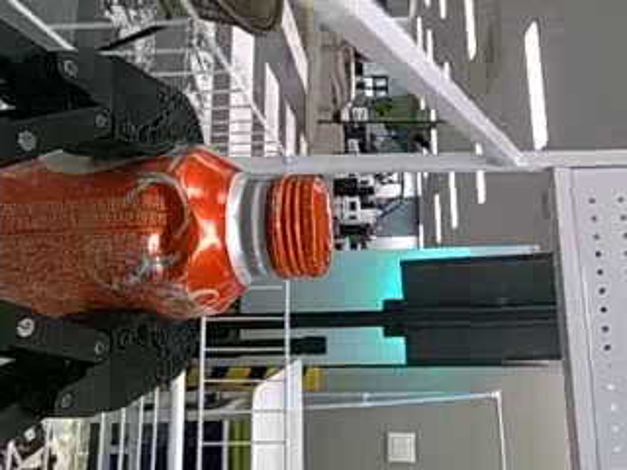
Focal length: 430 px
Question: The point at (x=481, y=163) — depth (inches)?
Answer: Depth: 14.6 in.

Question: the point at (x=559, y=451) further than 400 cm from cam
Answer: no

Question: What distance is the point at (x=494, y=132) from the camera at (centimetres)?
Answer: Its depth is about 31.3 cm.

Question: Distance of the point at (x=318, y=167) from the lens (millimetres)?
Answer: Roughly 400 mm.

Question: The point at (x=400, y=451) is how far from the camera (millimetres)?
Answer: Roughly 1844 mm.

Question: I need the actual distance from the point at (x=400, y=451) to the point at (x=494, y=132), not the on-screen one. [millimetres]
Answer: The distance is about 1867 mm.

